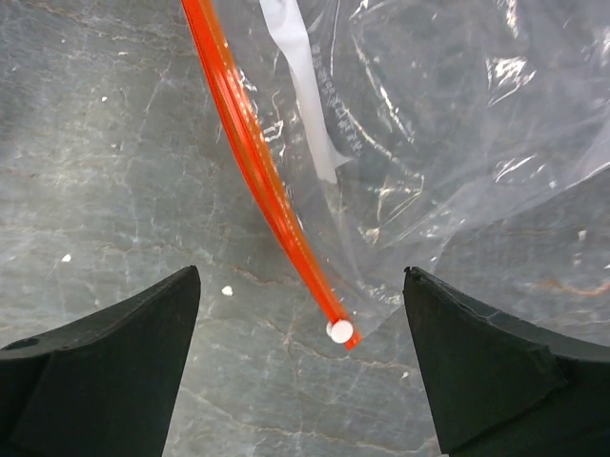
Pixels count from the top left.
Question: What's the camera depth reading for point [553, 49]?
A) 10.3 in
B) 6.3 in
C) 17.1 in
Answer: A)

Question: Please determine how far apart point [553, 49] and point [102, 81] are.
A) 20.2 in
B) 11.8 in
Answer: B)

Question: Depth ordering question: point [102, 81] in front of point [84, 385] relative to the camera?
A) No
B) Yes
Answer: A)

